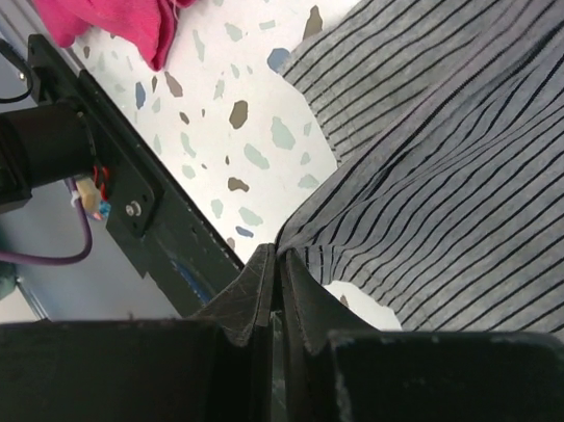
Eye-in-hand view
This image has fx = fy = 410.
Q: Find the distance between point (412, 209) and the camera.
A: 18.0 cm.
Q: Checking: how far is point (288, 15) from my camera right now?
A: 19.7 cm.
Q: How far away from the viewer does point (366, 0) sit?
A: 16.9 cm.
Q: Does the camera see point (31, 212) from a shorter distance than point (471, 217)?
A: Nope.
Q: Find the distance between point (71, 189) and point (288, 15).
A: 32.7 cm.
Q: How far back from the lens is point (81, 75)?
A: 34.0 cm.
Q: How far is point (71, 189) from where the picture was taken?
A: 42.4 cm.
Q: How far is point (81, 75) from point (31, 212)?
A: 29.2 cm.
